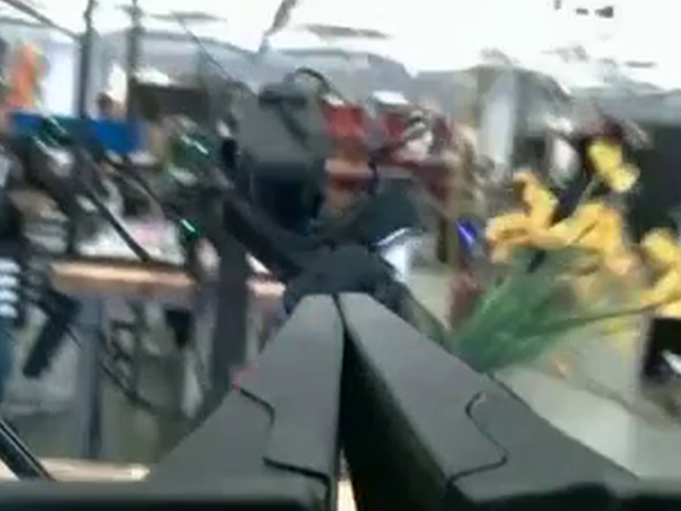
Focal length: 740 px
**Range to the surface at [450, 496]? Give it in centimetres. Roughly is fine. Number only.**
6

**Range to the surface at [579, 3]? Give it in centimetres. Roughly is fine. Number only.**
464

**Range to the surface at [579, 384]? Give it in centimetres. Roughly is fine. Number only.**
419

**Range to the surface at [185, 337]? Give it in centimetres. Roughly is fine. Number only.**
347

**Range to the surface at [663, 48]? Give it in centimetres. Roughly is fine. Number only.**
462

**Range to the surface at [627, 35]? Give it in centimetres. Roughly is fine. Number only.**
465

